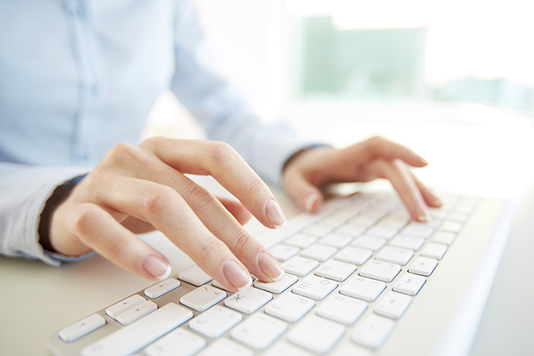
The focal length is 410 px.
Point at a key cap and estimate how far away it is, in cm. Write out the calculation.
Position in the image: (259, 331)
Edges: (231, 335), (286, 326)
Span in pixels = √((286 − 231)² + (335 − 326)²) = 56 px
Real span ≈ 1.7 cm
Depth = focal length × real span ÷ span in pixels = 410 × 1.7 ÷ 56 = 12.4 cm
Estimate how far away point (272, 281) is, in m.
0.154
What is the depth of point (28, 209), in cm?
18.3
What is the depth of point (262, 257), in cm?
15.7
